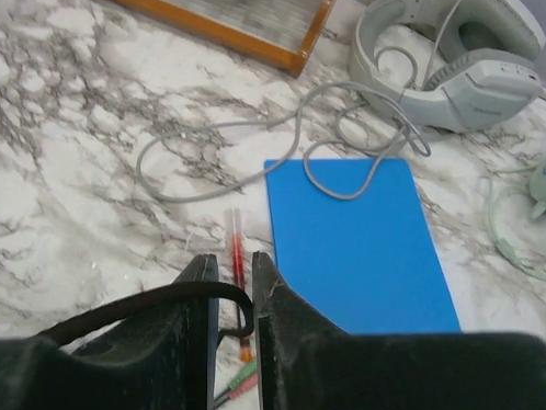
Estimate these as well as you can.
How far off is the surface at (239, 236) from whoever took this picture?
about 0.417m
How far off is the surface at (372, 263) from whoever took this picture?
about 0.416m
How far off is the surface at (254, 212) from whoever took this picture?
about 0.431m
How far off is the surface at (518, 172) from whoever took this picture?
about 0.504m
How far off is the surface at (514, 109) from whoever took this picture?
about 0.467m
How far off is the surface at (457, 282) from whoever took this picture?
about 0.436m
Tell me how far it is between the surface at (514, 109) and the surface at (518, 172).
about 0.079m
